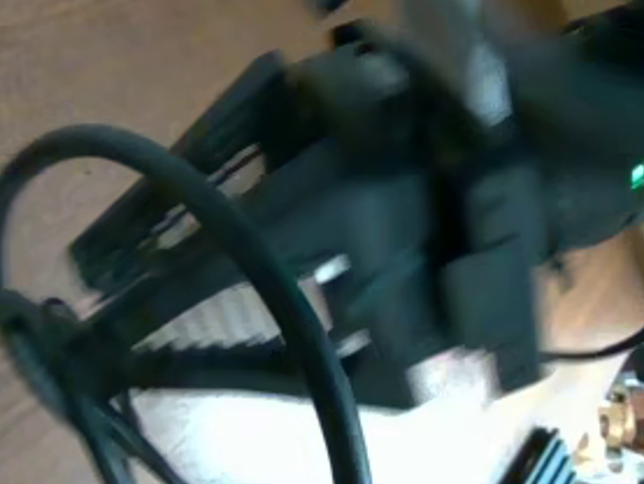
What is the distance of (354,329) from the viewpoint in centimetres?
16.8

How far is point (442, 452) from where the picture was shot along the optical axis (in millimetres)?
618

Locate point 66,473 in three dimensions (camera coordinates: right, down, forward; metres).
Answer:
(-0.136, 0.124, 0.405)

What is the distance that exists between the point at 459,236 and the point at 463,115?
0.026 m

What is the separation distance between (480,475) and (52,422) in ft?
1.277

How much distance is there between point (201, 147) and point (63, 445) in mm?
266

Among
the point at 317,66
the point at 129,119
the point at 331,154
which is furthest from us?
the point at 129,119

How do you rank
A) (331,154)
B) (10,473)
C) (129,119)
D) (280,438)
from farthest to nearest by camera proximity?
(280,438), (129,119), (10,473), (331,154)

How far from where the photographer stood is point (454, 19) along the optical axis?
160 mm

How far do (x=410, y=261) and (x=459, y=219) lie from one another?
0.53 inches

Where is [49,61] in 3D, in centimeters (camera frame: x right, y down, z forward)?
(-15.0, -9.9, 43.7)

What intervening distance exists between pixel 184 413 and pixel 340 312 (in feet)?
1.038

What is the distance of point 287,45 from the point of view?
0.562m

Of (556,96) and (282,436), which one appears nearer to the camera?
(556,96)

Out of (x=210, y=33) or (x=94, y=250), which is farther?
(x=210, y=33)

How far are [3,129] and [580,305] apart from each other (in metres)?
0.614

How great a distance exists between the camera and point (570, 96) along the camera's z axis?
17.4 centimetres

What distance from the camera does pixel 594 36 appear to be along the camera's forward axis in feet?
0.607

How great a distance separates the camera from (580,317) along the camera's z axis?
806 millimetres

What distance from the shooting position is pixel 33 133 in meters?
0.424

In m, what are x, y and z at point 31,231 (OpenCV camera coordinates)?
(-0.154, -0.005, 0.414)

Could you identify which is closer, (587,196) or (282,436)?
(587,196)

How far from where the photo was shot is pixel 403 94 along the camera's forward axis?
0.562 feet
